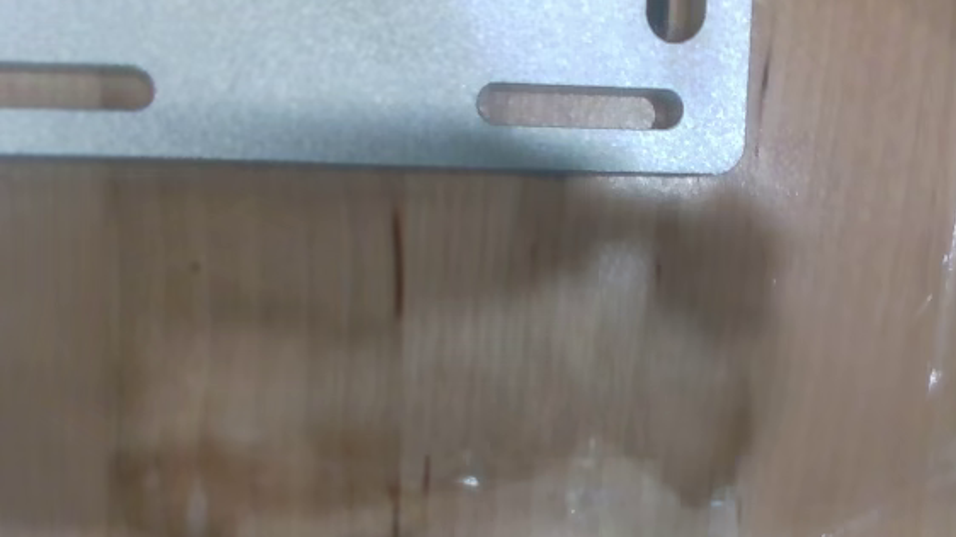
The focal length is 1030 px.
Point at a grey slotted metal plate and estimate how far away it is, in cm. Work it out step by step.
Location: (278, 63)
Edges: (140, 69), (747, 69)
Apparent size = 747 - 140 = 607 px
True size ≈ 8.7 cm
Depth = focal length × true size / apparent size = 1030 × 8.7 / 607 = 14.8 cm
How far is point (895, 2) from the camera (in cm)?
16.5
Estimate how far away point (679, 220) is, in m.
0.165
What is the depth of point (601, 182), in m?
0.162
